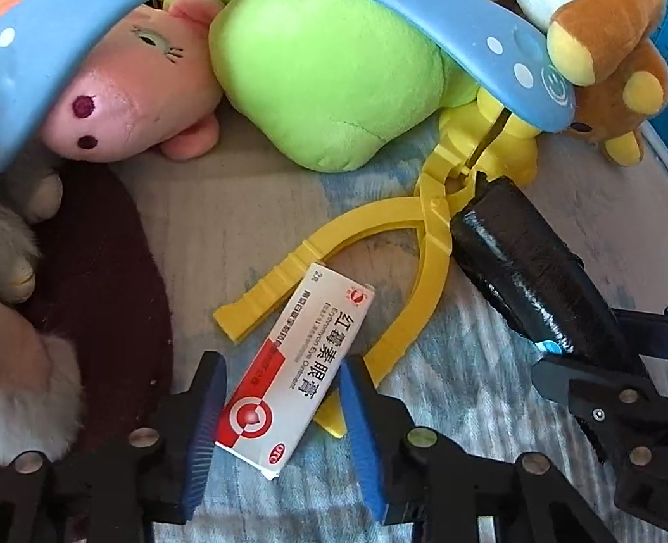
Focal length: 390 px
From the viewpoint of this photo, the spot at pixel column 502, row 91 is 12 cm away.
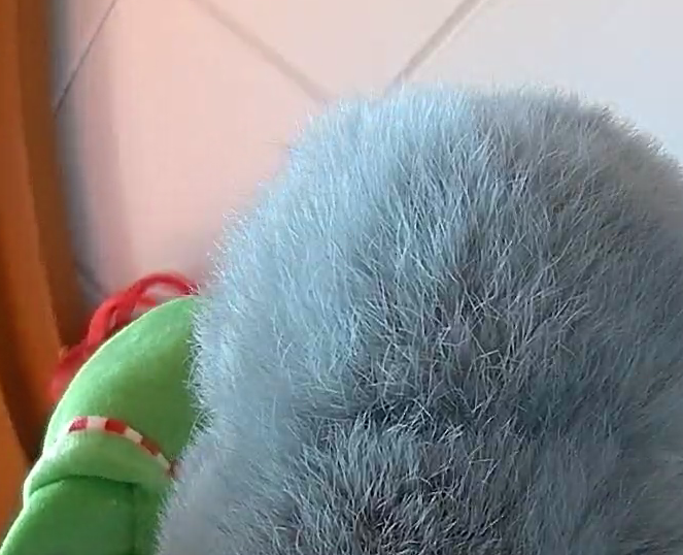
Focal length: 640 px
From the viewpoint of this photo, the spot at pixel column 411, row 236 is 7 cm away.
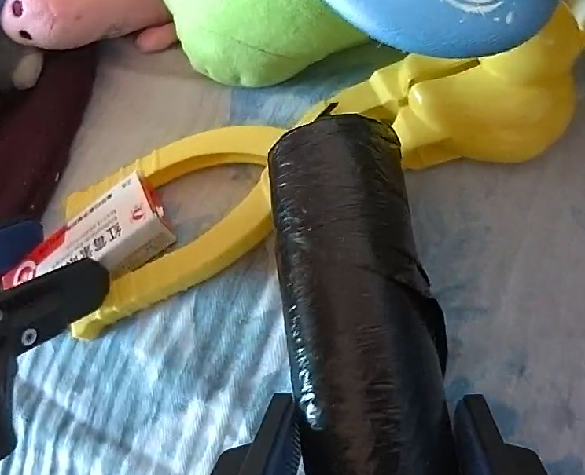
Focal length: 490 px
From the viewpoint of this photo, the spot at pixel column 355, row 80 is 20 cm away.
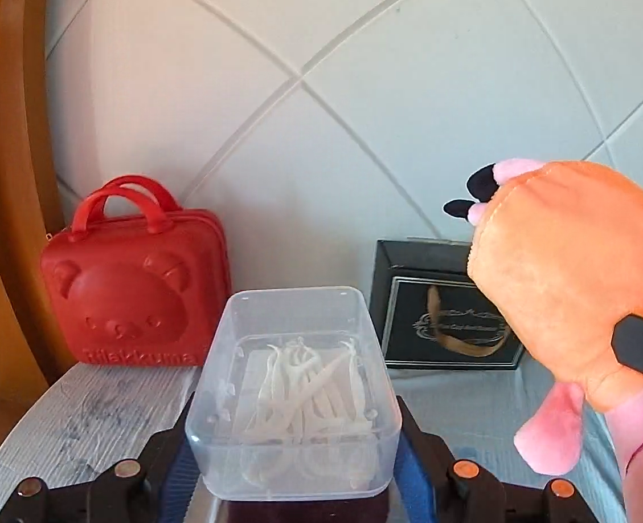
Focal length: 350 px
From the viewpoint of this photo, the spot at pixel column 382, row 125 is 49 cm away.
